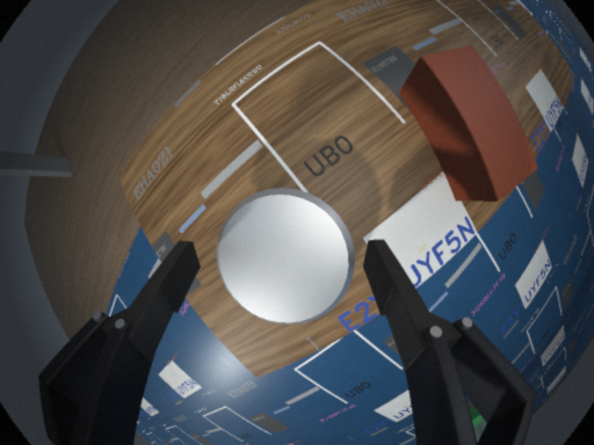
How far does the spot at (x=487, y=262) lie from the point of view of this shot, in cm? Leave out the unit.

13.1

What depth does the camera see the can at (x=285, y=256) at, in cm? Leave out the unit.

11.9

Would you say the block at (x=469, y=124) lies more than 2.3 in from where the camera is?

Yes

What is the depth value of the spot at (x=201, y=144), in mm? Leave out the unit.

158

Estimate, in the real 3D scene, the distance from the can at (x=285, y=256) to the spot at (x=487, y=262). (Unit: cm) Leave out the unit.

17.0

